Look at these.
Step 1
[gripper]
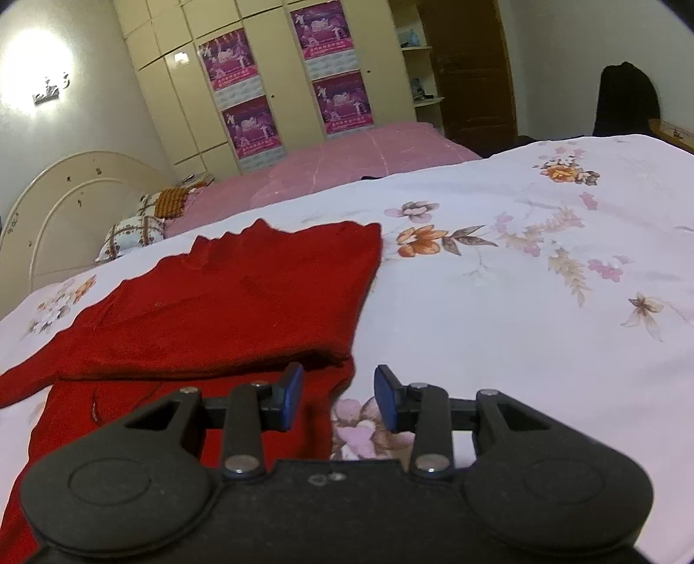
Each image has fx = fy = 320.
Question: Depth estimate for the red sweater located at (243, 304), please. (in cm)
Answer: 28.1

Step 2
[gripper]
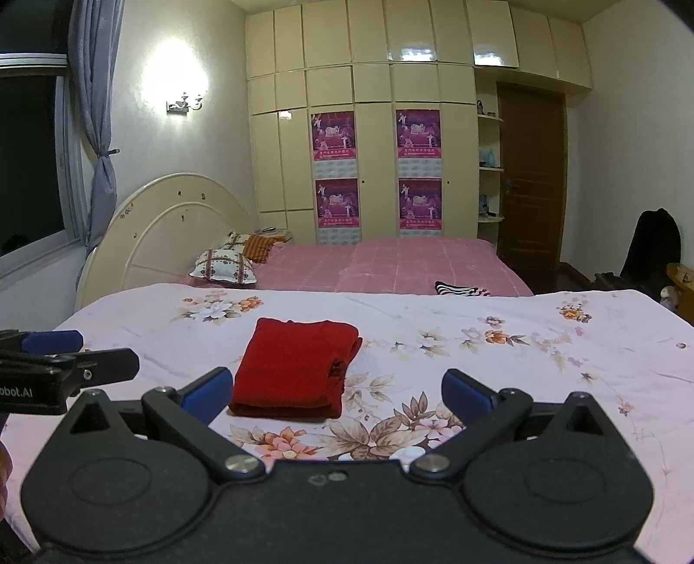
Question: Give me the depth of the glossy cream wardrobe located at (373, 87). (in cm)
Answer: 236.6

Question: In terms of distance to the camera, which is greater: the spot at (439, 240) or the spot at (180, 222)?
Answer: spot at (439, 240)

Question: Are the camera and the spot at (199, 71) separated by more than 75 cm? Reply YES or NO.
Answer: YES

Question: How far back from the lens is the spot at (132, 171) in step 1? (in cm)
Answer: 179.3

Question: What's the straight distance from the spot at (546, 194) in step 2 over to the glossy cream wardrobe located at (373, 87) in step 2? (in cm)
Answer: 223.8

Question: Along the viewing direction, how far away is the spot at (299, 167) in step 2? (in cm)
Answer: 275.6

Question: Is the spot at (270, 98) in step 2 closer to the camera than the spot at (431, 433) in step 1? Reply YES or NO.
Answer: NO

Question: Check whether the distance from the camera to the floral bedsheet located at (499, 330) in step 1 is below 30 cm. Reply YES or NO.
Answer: YES

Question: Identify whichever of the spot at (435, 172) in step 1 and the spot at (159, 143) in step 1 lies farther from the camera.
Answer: spot at (159, 143) in step 1

